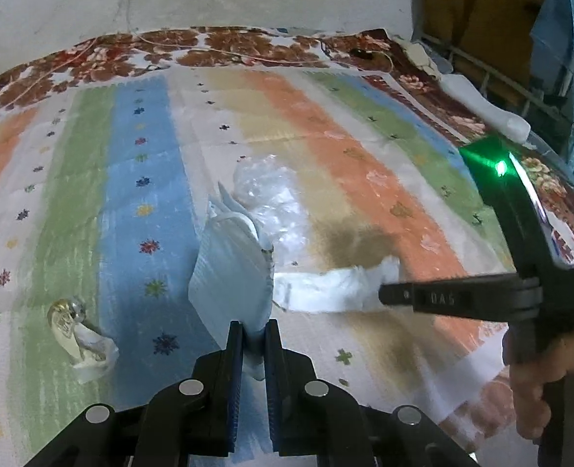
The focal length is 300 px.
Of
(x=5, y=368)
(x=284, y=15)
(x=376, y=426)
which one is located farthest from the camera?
(x=284, y=15)

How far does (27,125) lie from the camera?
1.513 feet

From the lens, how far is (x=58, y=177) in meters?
0.354

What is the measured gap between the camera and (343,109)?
63.5 centimetres

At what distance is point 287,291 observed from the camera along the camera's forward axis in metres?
0.275

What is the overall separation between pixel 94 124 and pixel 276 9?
2.731ft

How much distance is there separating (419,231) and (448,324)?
0.142 m

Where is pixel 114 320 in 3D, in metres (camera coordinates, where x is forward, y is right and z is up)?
(0.230, -0.155, -0.077)

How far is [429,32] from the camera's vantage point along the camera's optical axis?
3.324 ft

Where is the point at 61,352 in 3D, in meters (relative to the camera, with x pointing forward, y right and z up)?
(0.194, -0.197, -0.103)

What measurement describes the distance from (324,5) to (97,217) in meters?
1.143

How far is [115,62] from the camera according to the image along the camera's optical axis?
0.695m

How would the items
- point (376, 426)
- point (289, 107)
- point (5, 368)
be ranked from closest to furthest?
point (376, 426) < point (5, 368) < point (289, 107)

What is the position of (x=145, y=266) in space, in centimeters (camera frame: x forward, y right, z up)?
(27.7, -14.1, -3.2)

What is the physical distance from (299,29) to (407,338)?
3.715 feet

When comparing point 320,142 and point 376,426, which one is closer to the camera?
point 376,426

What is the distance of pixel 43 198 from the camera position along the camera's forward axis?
0.320m

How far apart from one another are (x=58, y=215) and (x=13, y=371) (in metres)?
0.213

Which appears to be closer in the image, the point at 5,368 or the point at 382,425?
the point at 382,425

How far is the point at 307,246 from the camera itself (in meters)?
0.329

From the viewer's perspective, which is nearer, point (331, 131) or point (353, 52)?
point (331, 131)

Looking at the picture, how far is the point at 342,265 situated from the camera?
0.318m

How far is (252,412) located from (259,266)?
5.48 inches
